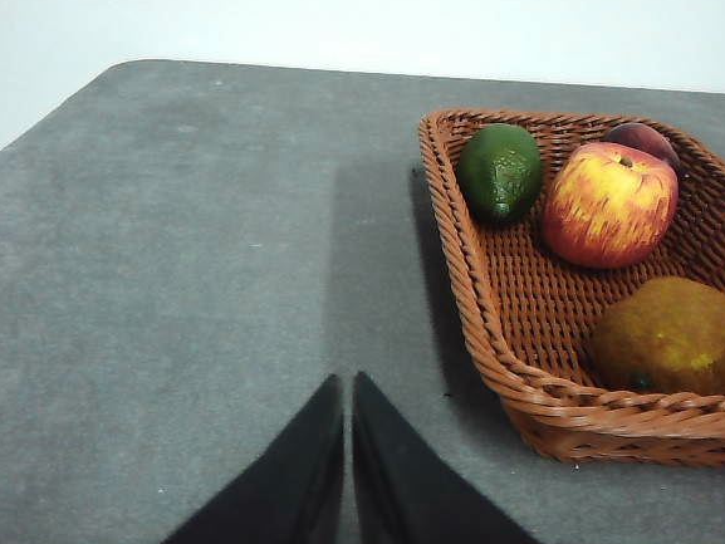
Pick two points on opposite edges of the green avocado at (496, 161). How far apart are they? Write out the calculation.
Physical size ≈ 6.9 cm
Edges: (485, 126), (517, 222)
Apparent size = √((517 - 485)² + (222 - 126)²) = 101 px
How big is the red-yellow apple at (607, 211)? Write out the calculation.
Physical size ≈ 7.5 cm
Edges: (589, 267), (629, 147)
Apparent size = √((629 - 589)² + (267 - 147)²) = 126 px
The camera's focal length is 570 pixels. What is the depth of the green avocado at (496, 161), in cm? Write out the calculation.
Distance = focal length · physical size / apparent size = 570 · 6.9 / 101 = 38.9 cm
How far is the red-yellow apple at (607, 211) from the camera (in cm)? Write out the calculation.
Distance = focal length · physical size / apparent size = 570 · 7.5 / 126 = 33.9 cm
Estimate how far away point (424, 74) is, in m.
0.703
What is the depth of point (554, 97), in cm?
66.3
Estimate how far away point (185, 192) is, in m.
0.421
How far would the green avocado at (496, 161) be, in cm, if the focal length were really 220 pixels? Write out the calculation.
Distance = focal length · physical size / apparent size = 220 · 6.9 / 101 = 15.0 cm
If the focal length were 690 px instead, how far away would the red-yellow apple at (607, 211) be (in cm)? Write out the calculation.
Distance = focal length · physical size / apparent size = 690 · 7.5 / 126 = 41.1 cm
